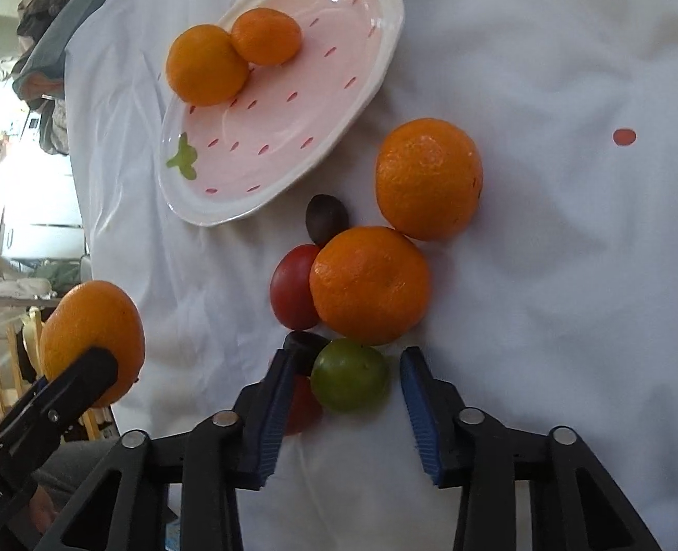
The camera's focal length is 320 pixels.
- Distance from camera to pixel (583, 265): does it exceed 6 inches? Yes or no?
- no
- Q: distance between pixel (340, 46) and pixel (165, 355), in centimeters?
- about 23.2 centimeters
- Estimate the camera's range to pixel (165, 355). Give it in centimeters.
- about 20.2 centimeters
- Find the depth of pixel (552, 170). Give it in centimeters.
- about 9.1 centimeters
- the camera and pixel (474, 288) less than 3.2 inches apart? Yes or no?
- no
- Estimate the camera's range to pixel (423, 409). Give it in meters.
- about 0.086 meters
